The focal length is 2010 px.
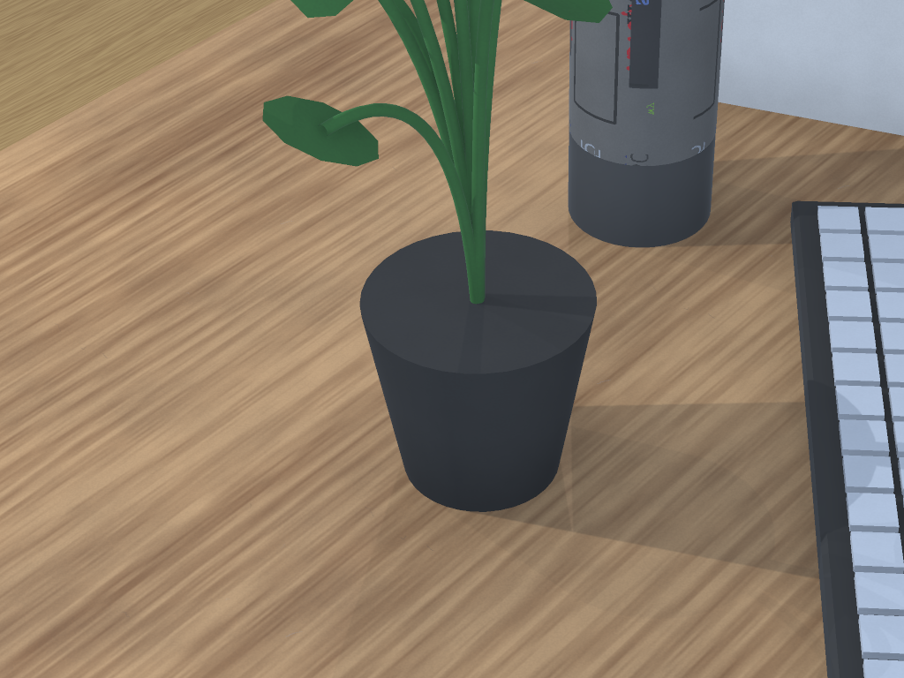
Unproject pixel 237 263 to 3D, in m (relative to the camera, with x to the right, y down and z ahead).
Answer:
(-0.088, -0.031, 0.824)

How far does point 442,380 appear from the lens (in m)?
0.66

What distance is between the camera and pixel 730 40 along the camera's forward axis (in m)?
0.89

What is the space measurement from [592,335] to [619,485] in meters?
0.09

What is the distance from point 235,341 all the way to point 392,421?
108mm

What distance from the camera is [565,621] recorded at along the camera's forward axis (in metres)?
0.66

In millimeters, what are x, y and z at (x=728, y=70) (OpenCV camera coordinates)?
(124, -120, 900)

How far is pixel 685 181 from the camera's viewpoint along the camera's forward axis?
2.660 feet

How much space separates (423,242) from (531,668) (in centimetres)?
15.7

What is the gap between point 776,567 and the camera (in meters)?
0.68

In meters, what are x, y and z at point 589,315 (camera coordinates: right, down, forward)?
(0.046, -0.008, 0.673)

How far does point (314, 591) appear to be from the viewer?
0.68m

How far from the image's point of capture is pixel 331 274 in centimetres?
81.6

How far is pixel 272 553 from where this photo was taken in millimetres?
691

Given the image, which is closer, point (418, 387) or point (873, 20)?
point (418, 387)

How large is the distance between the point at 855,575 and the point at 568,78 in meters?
0.35

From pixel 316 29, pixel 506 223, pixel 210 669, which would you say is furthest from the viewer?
pixel 316 29

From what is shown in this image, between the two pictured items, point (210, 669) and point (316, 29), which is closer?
point (210, 669)

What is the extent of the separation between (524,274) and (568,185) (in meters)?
0.16

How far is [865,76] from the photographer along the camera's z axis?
2.875 ft

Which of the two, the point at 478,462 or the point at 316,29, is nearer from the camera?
the point at 478,462

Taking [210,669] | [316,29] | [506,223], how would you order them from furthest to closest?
[316,29] > [506,223] > [210,669]
